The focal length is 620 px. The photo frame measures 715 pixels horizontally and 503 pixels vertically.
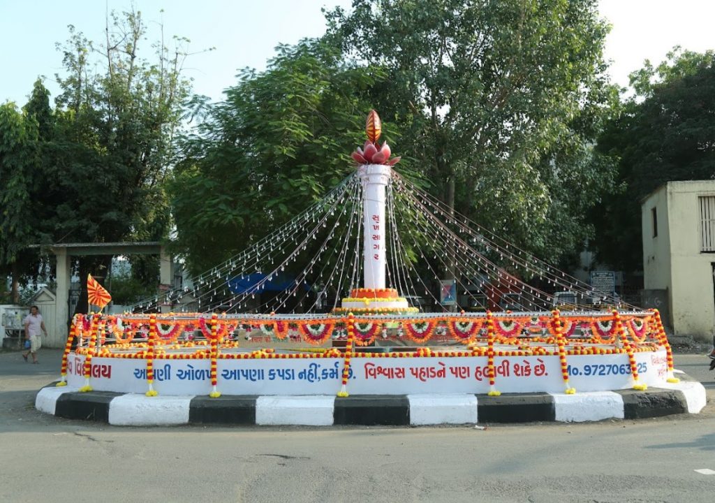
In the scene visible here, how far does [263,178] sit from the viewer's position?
52.8ft

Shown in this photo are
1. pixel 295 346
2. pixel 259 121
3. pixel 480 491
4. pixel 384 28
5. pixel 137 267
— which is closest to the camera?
pixel 480 491

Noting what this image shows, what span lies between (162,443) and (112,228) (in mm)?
19068

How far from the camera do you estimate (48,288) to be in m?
24.4

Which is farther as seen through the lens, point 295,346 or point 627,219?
point 627,219

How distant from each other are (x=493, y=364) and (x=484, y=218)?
11.8 meters

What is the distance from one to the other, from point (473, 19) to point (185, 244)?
35.1 ft

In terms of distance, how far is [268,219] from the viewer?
1594 centimetres

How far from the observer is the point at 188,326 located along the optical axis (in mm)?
9258

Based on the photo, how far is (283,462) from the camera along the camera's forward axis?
6.10 meters

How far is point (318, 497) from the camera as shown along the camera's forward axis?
5.06 meters

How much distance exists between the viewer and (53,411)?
8.71 m

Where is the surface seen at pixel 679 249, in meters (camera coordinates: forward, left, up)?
(19.44, -10.07, 0.08)

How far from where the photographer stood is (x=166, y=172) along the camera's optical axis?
25203 millimetres

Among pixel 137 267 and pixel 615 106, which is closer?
pixel 615 106

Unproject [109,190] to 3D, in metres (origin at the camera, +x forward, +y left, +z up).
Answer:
(23.39, 9.31, 2.30)

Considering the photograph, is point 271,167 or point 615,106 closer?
point 271,167

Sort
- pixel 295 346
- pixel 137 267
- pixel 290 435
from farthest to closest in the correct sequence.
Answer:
pixel 137 267, pixel 295 346, pixel 290 435

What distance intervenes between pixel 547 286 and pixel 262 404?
83.1ft

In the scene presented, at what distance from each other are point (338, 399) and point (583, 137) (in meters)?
16.6

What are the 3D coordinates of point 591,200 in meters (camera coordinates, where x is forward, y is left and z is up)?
(22.34, -8.39, 1.84)

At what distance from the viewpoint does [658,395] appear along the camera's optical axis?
8.13m

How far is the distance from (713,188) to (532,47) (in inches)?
288
